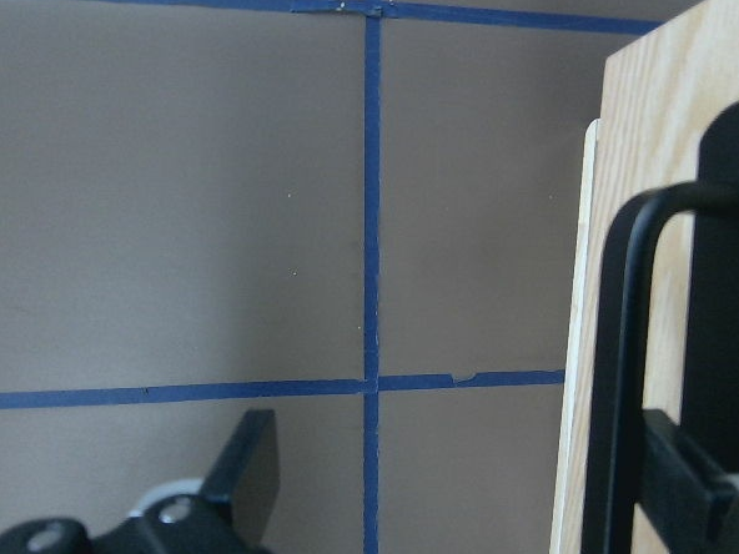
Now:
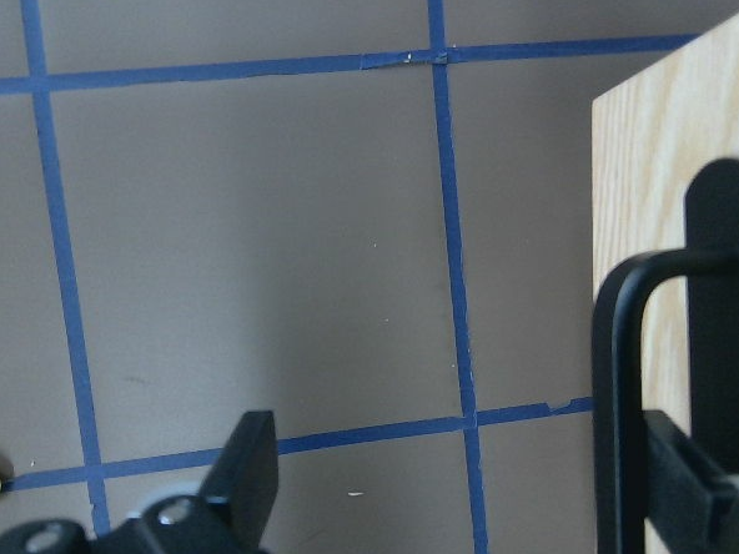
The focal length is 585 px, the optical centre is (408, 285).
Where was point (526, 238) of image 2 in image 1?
[445, 206]
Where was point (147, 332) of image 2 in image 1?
[38, 260]
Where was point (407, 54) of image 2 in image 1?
[340, 2]
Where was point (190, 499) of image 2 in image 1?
on the gripper
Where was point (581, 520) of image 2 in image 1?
[474, 495]
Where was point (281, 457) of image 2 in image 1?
[171, 404]
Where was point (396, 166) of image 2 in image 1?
[318, 116]
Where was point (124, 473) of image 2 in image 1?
[0, 406]
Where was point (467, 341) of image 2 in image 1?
[376, 303]
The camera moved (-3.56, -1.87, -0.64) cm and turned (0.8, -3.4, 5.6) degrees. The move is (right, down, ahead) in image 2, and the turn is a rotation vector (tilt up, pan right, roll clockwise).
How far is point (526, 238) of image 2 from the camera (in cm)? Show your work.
In image 1: (445, 206)
Lens distortion: small
Without the rotation = (445, 206) rotated by (-0.8, 3.4, -5.6) degrees = (472, 209)
Disparity in x = 472 - 526 = -54 px
Pixels from centre = 472 - 408 = 64 px
Depth = (focal length · move right - pixels from centre · move ahead) / disparity = (585 · (-3.56) - 64 · (-0.64)) / (-54) = (-2082.6 - (-40.96)) / (-54) = -2041.64 / (-54) = 37.8 cm
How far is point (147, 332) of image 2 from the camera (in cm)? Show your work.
In image 1: (38, 260)
Lens distortion: small
Without the rotation = (38, 260) rotated by (-0.8, 3.4, -5.6) degrees = (85, 302)
Disparity in x = 85 - 147 = -62 px
Pixels from centre = 85 - 408 = -323 px
Depth = (focal length · move right - pixels from centre · move ahead) / disparity = (585 · (-3.56) - (-323) · (-0.64)) / (-62) = (-2082.6 - 206.72) / (-62) = -2289.32 / (-62) = 36.9 cm
